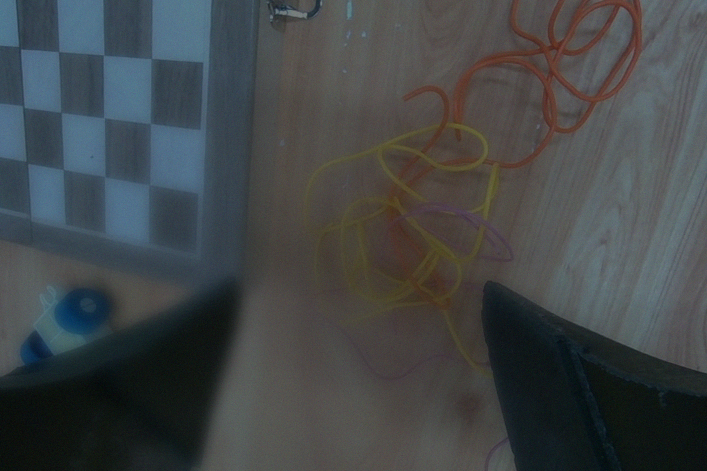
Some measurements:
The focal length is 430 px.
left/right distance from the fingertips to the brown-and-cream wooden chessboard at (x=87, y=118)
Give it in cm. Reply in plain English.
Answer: My estimate is 14.5 cm to the left.
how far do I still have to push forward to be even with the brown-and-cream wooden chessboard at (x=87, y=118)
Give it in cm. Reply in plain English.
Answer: About 10.8 cm along the axis.
